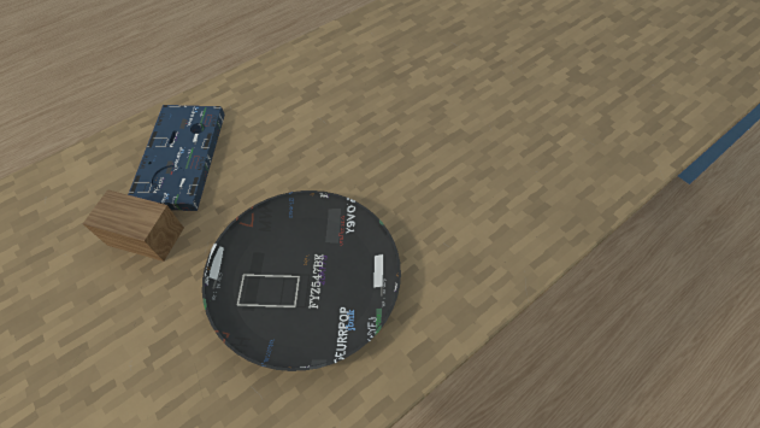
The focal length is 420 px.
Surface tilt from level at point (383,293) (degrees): 27
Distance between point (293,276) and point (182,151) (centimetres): 22.1
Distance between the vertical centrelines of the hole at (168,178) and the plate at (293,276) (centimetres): 20.8
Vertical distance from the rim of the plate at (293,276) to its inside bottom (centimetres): 1.6
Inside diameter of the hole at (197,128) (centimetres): 1.9
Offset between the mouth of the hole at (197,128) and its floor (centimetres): 0.9
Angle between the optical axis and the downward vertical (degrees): 33
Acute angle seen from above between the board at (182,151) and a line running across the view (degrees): 88
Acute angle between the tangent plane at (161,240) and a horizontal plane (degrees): 90
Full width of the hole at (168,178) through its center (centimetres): 3.9
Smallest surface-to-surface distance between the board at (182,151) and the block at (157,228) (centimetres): 0.6
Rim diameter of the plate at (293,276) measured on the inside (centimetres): 19.5
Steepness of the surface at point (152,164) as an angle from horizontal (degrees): 0
